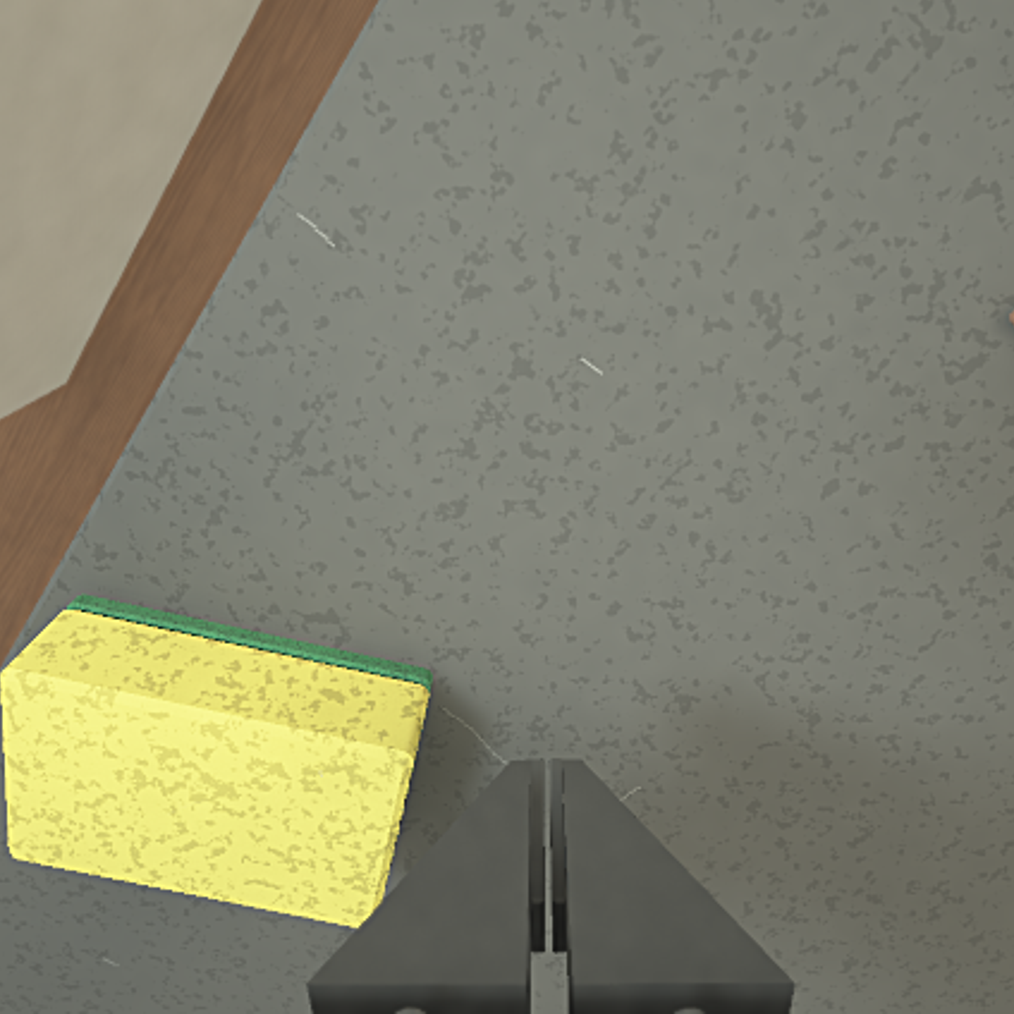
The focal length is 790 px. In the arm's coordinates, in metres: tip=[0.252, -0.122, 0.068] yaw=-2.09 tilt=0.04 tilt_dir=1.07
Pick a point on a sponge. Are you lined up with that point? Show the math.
Sponge: pixel (209, 759)
Going straight down, the gripper lands at: (553, 591)
Gap right in the picture ≈ -0.084 m
Gap up in the picture ≈ -0.028 m
Picture right, in the arm's axes = (cos(yaw), sin(yaw)) = (cos(-2.09), sin(-2.09)) = (-0.496, -0.868)
Picture up, in the arm's axes = (-sin(yaw), cos(yaw)) = (0.868, -0.496)
Move = gap right * picture right + gap up * picture up = -0.084 * (-0.496, -0.868) + (-0.028) * (0.868, -0.496) = (0.017, 0.087) m
New position = tip + move = (0.252, -0.122) + (0.017, 0.087) = (0.269, -0.035) m
Length of the move = sqrt(0.017^2 + 0.087^2) = 0.089 m
Lined up (within 0.02 m)? 0.089 >= 0.02, so no
